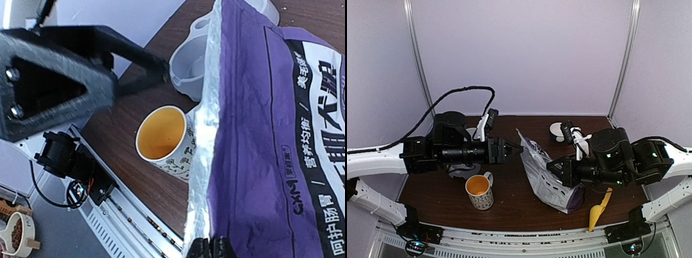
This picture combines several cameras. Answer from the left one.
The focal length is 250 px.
Relative to the jaws, the side-to-side position of the puppy food bag located at 323,159 is 0.07 m to the right.
The camera's distance to the puppy food bag located at 323,159 comes out to 0.15 m.
Counting only the direction the gripper points, the orange-lined mug located at 160,138 is ahead of the jaw tips by 0.29 m.
